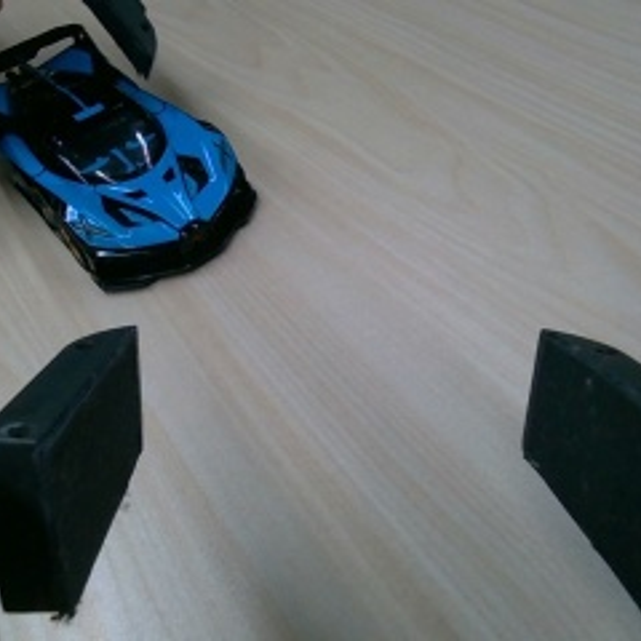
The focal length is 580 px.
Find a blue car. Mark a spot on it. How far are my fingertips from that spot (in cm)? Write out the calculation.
Where the fingertips would meet: at (322, 354), depth ≈ 11.2 cm
Blue car: at (126, 169), depth ≈ 20.5 cm
Ahead = object depth - fingertip depth = 20.5 - 11.2 = 9.3 cm
Right of the fingertips ≈ -6.2 cm
Down from the fingertips ≈ -6.0 cm
Straight-line distance = sqrt(ahead^2 + right^2 + down^2) = sqrt(9.3^2 + (-6.2)^2 + (-6.0)^2) = 12.7 cm
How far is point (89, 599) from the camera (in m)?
0.135
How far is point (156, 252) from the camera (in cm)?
19.2
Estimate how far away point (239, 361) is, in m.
0.173
